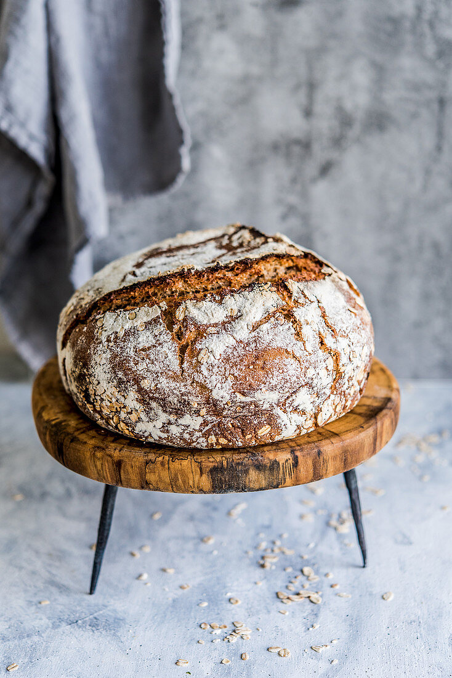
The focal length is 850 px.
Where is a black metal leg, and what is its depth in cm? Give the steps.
Location: (103, 532)
Edges: (91, 593), (113, 485)
Span in the image = sqrt((113 - 91)^2 + (593 - 485)^2) = 110 px
Actual span: about 8.5 cm
Depth = focal length * actual span / span in the image = 850 * 8.5 / 110 = 65.7 cm
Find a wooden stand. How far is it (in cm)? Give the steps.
Location: (213, 463)
Edges: (51, 453), (384, 445)
Span in the image = sqrt((384 - 51)^2 + (453 - 445)^2) = 333 px
Actual span: about 24.1 cm
Depth = focal length * actual span / span in the image = 850 * 24.1 / 333 = 61.5 cm
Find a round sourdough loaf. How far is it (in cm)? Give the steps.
Location: (215, 341)
Edges: (58, 349), (372, 336)
Span in the image = sqrt((372 - 58)^2 + (349 - 336)^2) = 314 px
Actual span: about 22.7 cm
Depth = focal length * actual span / span in the image = 850 * 22.7 / 314 = 61.4 cm
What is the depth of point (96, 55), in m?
0.853
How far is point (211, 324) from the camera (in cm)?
59.9
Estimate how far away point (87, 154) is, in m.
0.837
